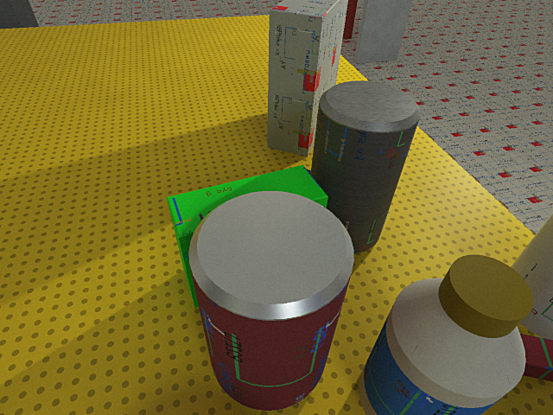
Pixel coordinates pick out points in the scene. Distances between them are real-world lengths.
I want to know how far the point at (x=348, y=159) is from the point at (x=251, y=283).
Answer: 12.1cm
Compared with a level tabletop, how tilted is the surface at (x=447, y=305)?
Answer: 88°
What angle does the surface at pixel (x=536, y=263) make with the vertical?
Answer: 0°
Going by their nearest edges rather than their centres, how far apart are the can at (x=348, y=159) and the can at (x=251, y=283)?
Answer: 5.9cm
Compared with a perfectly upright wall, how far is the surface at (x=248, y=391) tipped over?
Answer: 0°
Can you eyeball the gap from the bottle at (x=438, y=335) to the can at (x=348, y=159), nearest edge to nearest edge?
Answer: 7.9cm
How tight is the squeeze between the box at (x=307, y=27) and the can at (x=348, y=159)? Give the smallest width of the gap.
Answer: 7.6cm
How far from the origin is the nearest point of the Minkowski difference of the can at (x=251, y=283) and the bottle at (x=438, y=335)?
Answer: 2.3cm
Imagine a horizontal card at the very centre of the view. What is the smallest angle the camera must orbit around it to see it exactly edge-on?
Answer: 43°
